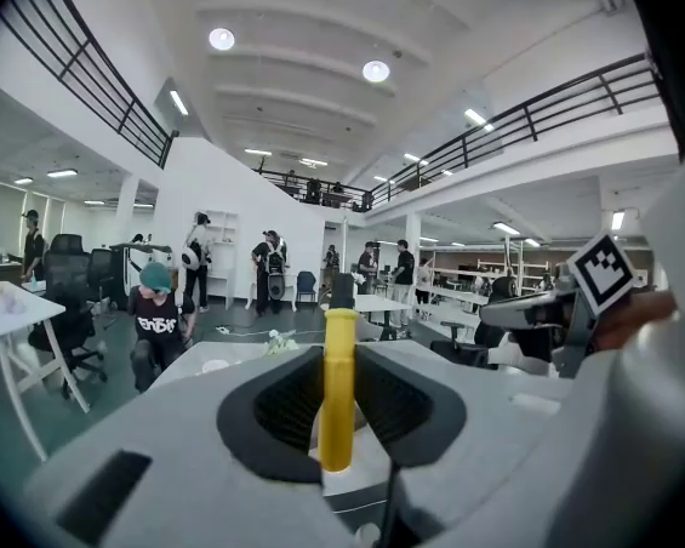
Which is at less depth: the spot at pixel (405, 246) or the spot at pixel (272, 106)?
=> the spot at pixel (405, 246)
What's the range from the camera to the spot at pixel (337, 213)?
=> 5.95 m
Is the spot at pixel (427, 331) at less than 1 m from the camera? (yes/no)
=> no
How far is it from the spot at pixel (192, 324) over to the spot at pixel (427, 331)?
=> 3.55 m
